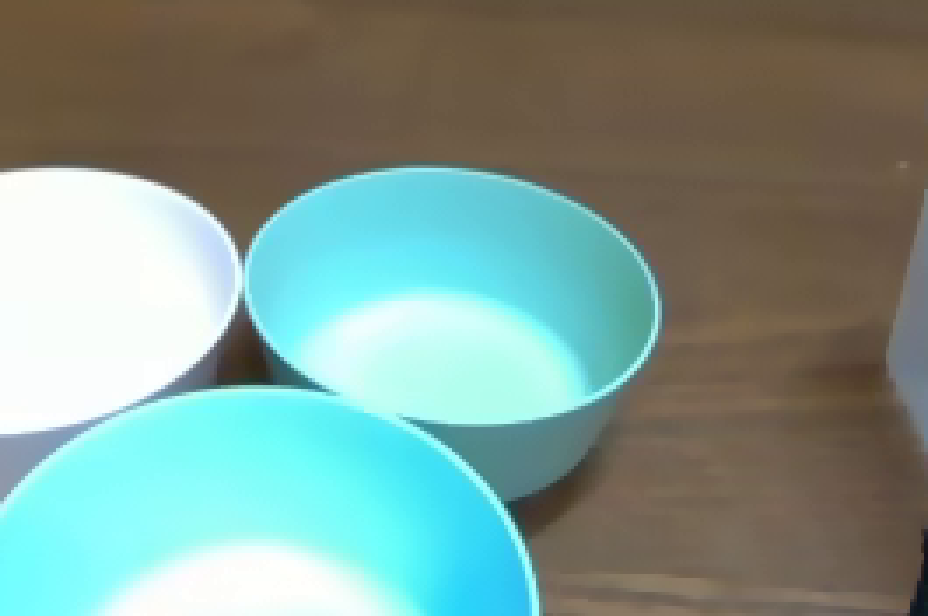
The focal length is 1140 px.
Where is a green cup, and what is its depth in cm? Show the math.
Position in the image: (453, 299)
Edges: (278, 211), (618, 392)
Apparent size = sqrt((618 - 278)^2 + (392 - 211)^2) = 385 px
Physical size: about 11.8 cm
Depth = focal length * physical size / apparent size = 1140 * 11.8 / 385 = 34.9 cm
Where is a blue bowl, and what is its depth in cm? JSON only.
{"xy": [243, 607], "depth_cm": 27.8}
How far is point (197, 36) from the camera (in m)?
0.578
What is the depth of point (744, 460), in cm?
33.8
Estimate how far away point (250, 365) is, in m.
0.339
